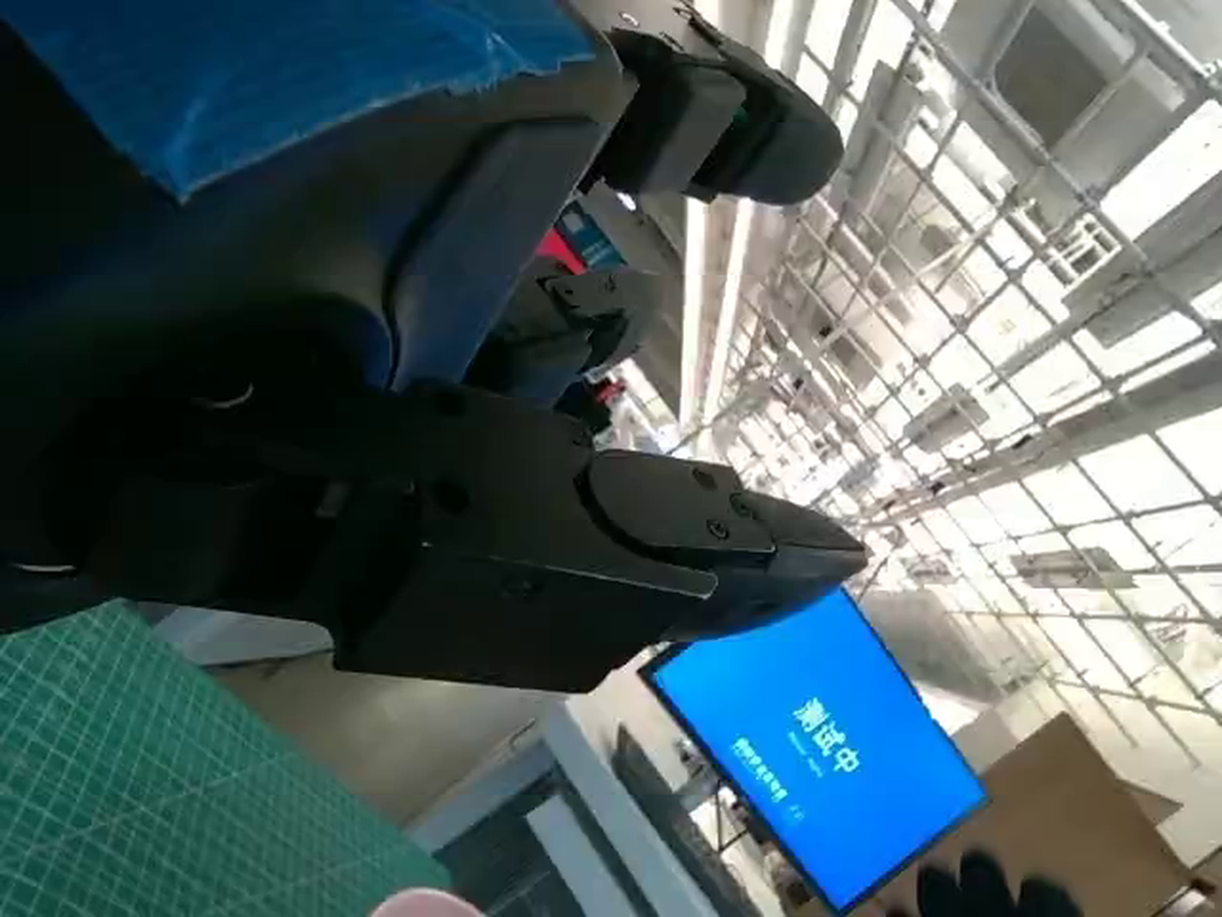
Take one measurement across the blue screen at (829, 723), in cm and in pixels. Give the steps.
True size: about 33.5 cm
Edge pixels: (738, 796), (900, 668)
Apparent size = sqrt((900 - 738)^2 + (796 - 668)^2) = 206 px
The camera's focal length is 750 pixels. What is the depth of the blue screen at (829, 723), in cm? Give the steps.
Distance = focal length * true size / apparent size = 750 * 33.5 / 206 = 122.0 cm
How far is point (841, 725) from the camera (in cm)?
119.1
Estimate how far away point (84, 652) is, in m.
0.36
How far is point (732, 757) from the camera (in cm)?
115.6
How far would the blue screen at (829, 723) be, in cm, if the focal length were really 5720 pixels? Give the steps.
Distance = focal length * true size / apparent size = 5720 * 33.5 / 206 = 930.2 cm
